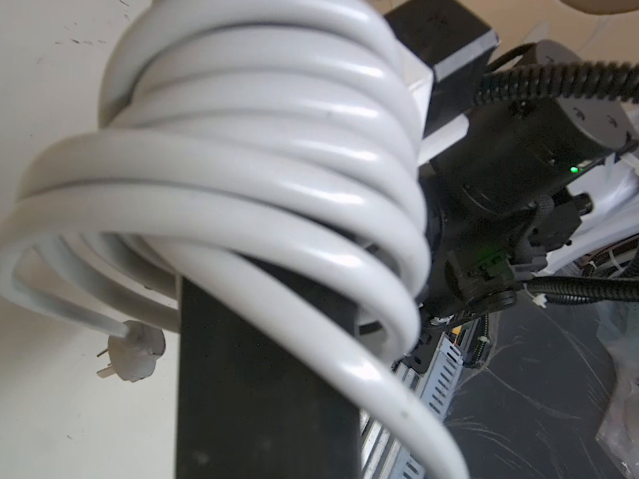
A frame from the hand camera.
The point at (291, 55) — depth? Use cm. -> 6.6
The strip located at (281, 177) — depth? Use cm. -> 6.1
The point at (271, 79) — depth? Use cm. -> 6.5
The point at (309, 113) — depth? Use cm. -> 6.6
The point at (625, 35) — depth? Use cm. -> 57.7
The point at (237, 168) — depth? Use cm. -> 6.0
